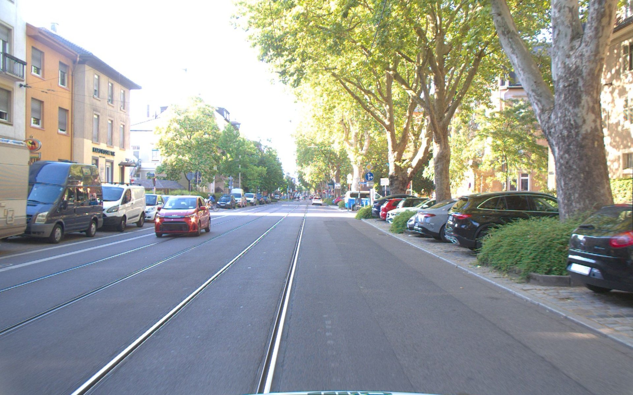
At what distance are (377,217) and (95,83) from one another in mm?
21264

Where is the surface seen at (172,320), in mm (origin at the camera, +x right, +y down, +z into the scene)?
(-1885, 1530, 6746)

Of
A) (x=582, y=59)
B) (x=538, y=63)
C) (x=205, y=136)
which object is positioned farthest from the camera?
(x=205, y=136)

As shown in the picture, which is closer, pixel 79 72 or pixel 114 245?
pixel 114 245

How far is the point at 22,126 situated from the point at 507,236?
1071 inches

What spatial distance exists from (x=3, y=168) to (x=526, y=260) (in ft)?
43.0

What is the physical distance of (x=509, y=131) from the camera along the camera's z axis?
1809 inches

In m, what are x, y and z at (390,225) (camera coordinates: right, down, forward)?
(3.72, 1.59, 28.80)

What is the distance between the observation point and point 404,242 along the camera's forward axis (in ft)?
63.8

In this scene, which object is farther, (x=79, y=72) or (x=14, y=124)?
(x=79, y=72)

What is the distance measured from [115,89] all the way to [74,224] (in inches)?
948

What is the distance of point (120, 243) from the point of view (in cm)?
1757

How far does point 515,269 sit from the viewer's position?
10599mm

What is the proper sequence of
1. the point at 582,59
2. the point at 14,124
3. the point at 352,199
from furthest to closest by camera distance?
1. the point at 352,199
2. the point at 14,124
3. the point at 582,59

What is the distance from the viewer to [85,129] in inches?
1386

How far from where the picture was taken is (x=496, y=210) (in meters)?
13.8

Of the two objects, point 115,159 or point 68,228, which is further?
point 115,159

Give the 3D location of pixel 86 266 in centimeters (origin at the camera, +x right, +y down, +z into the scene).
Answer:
(-515, 151, 1166)

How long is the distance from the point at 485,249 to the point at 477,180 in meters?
44.8

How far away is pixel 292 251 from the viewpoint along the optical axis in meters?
15.1

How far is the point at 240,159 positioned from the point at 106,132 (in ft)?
94.4

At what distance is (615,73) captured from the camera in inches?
1202

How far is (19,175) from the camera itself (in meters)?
14.9
